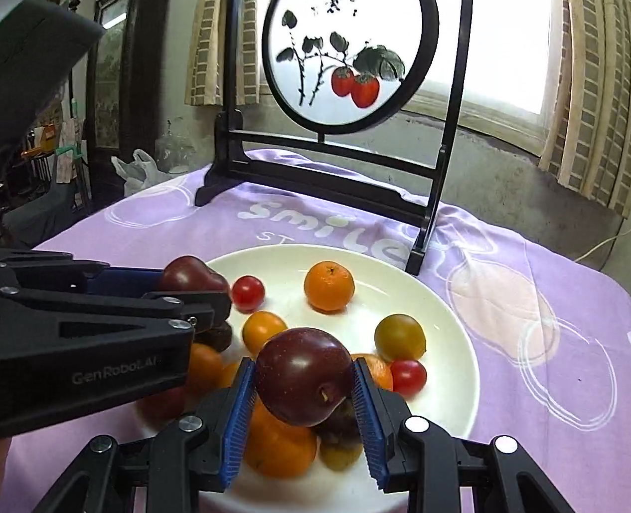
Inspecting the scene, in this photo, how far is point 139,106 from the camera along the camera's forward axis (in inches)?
47.06

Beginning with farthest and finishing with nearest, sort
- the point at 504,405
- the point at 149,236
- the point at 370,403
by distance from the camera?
the point at 149,236, the point at 504,405, the point at 370,403

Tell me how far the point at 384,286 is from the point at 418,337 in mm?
80

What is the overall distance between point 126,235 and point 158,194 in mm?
133

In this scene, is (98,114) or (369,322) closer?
(369,322)

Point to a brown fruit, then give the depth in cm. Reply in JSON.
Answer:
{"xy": [337, 424], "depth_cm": 13.7}

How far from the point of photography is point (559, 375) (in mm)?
216

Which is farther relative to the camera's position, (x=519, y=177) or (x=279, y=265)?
(x=519, y=177)

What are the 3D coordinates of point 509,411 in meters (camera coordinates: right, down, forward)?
(0.163, 0.123, 0.193)

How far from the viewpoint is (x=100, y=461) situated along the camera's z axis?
48 mm

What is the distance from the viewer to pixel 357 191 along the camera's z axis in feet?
1.400

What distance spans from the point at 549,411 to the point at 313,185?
1.359 ft

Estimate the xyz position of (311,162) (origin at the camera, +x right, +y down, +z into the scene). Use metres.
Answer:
(-0.007, -0.183, 0.581)

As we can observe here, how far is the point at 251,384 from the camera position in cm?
10.2

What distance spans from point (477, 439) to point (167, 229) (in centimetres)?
41.8

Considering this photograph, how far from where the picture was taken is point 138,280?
0.477ft

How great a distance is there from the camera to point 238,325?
9.88 inches

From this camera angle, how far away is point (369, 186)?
1.371 feet
